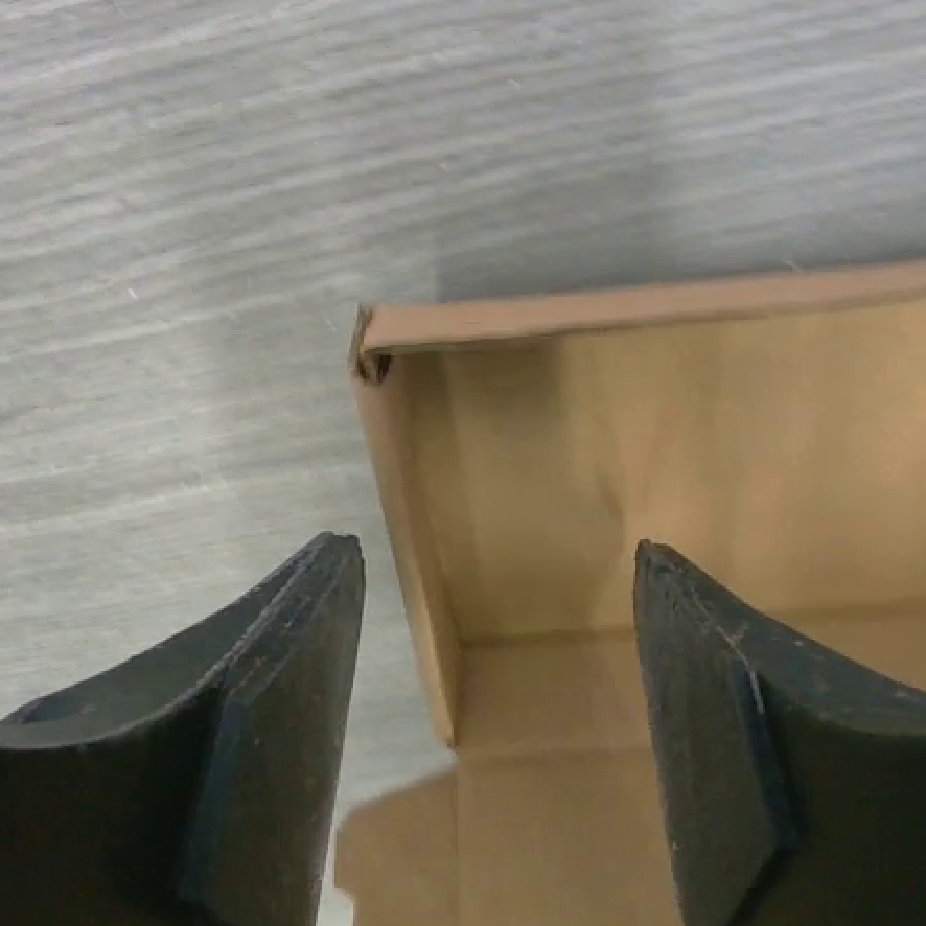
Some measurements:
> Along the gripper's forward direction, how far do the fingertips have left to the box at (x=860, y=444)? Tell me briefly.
Estimated 2.4 cm.
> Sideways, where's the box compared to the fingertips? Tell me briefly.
Close to 7.2 cm right.
